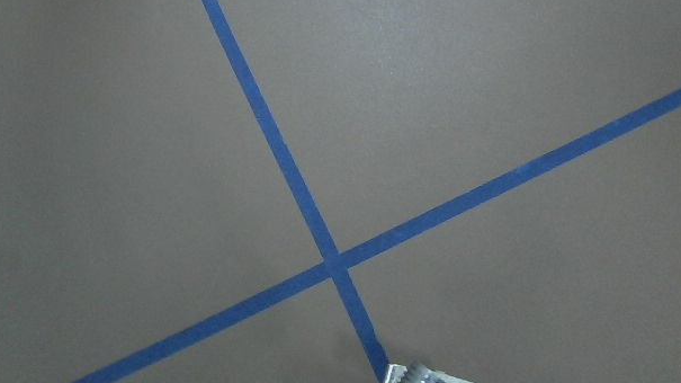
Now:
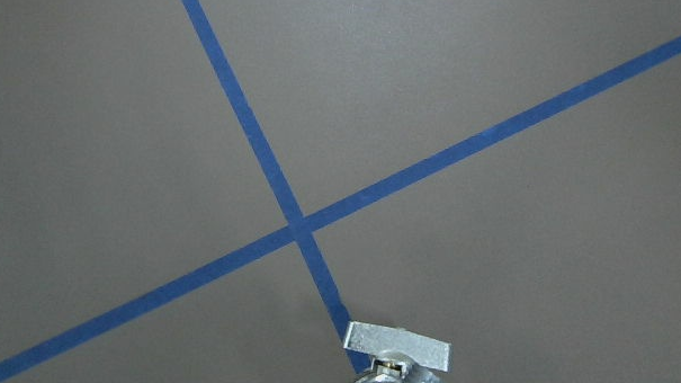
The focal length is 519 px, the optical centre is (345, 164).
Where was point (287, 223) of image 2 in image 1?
[323, 259]
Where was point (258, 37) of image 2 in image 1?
[293, 75]
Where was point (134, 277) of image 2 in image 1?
[174, 312]
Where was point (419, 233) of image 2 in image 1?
[454, 271]
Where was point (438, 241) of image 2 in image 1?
[473, 279]
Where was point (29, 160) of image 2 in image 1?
[74, 196]
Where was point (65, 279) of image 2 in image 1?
[108, 314]
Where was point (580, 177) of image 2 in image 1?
[616, 214]
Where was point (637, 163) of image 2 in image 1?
[674, 201]
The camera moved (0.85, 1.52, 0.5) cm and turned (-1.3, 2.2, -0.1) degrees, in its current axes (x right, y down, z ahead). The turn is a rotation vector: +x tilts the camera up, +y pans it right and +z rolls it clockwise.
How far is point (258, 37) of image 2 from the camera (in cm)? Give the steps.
Match in image 1: (293, 75)
Lens distortion: small
With the camera's turn undone = (293, 75) rotated by (1.3, -2.2, 0.1) degrees = (273, 62)
Parallax in y = 62 - 37 = 25 px
Pixels from centre = 62 - 164 = -102 px
Depth = (focal length × move down - pixels from centre × move ahead) / parallax = (519 × 1.52 - (-102) × 0.5) / 25 = (788.88 - (-51)) / 25 = 839.88 / 25 = 33.6 cm
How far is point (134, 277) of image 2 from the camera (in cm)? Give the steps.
Match in image 1: (174, 312)
Lens distortion: small
With the camera's turn undone = (174, 312) rotated by (1.3, -2.2, 0.1) degrees = (153, 301)
Parallax in y = 301 - 277 = 24 px
Pixels from centre = 301 - 164 = 137 px
Depth = (focal length × move down - pixels from centre × move ahead) / parallax = (519 × 1.52 - 137 × 0.5) / 24 = (788.88 - 68.5) / 24 = 720.38 / 24 = 30.0 cm
